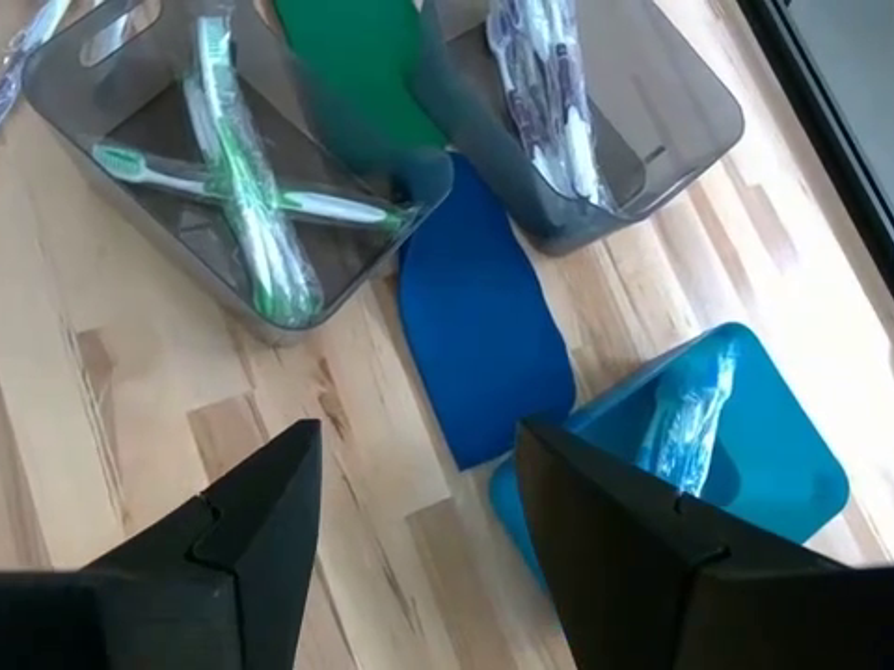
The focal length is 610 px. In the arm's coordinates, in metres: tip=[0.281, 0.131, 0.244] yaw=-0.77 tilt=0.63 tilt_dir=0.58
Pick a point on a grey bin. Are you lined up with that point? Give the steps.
Grey bin: at (112, 99)
Where the gripper would land, going straight down: (317, 473)
Error right in the image ≈ -0.129 m
Error up in the image ≈ 0.211 m
Image right, in the arm's axes = (cos(yaw), sin(yaw)) = (cos(-0.77), sin(-0.77)) = (0.718, -0.696)
Image up, in the arm's axes = (-sin(yaw), cos(yaw)) = (0.696, 0.718)
Move = error right × image right + error up × image up = -0.129 × (0.718, -0.696) + 0.211 × (0.696, 0.718) = (0.054, 0.241) m
New position = tip + move = (0.281, 0.131) + (0.054, 0.241) = (0.335, 0.372) m
Length of the move = √(0.054² + 0.241²) = 0.247 m
Lined up (within 0.02 m)? 0.247 ≥ 0.02, so no
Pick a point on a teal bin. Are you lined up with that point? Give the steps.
Teal bin: at (775, 475)
Where the gripper would land, going straight down: (317, 473)
Error right in the image ≈ 0.295 m
Error up in the image ≈ 0.000 m
Image right, in the arm's axes = (cos(yaw), sin(yaw)) = (cos(-0.77), sin(-0.77)) = (0.718, -0.696)
Image up, in the arm's axes = (-sin(yaw), cos(yaw)) = (0.696, 0.718)
Move = error right × image right + error up × image up = 0.295 × (0.718, -0.696) + 0.000 × (0.696, 0.718) = (0.212, -0.205) m
New position = tip + move = (0.281, 0.131) + (0.212, -0.205) = (0.493, -0.074) m
Length of the move = √(0.212² + (-0.205)²) = 0.295 m
Lined up (within 0.02 m)? 0.295 ≥ 0.02, so no
